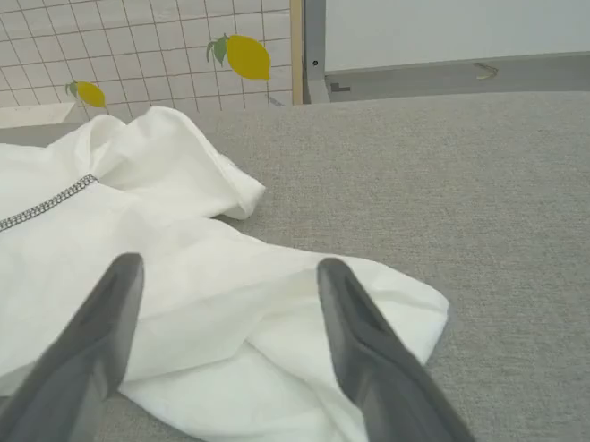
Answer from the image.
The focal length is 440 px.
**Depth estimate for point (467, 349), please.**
Estimated at 8.4 inches.

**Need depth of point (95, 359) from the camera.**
I'd say 2.9 inches.

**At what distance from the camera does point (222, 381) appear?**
Depth: 7.3 inches.

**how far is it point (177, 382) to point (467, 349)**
Best guess: 5.1 inches.

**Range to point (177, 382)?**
It's 7.3 inches away.

